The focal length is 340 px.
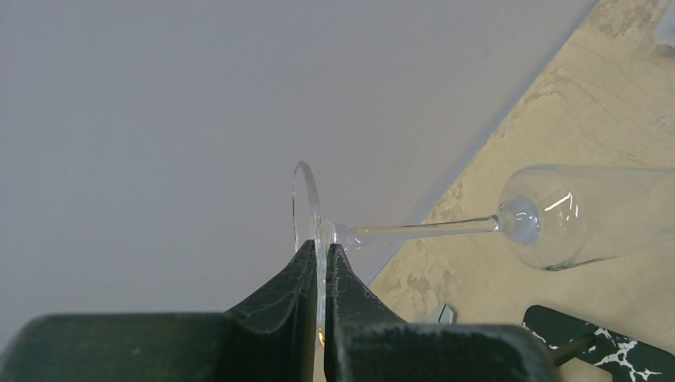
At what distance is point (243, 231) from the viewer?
1.587 ft

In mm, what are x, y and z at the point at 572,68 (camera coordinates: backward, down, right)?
(-494, -184, 336)

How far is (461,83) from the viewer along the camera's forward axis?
0.49 metres

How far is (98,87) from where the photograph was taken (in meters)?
0.33

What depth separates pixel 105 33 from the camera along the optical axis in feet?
1.01

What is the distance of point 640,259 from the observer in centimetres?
36.9

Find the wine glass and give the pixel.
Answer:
[589,215]

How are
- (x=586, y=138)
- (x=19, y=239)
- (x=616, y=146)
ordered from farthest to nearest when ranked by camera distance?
(x=586, y=138) > (x=616, y=146) > (x=19, y=239)

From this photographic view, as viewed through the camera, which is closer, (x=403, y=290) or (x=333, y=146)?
(x=333, y=146)

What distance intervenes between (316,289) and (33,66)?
0.36 m

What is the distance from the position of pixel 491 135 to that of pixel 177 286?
1.770ft

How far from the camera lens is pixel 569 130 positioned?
1.538 feet

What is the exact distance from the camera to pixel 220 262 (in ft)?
1.64

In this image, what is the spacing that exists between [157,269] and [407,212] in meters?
0.40

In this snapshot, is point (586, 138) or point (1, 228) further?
point (586, 138)

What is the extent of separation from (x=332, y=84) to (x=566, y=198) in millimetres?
306

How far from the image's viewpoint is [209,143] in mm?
398

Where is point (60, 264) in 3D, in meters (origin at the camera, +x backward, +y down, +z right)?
(-0.411, 0.086, -0.344)
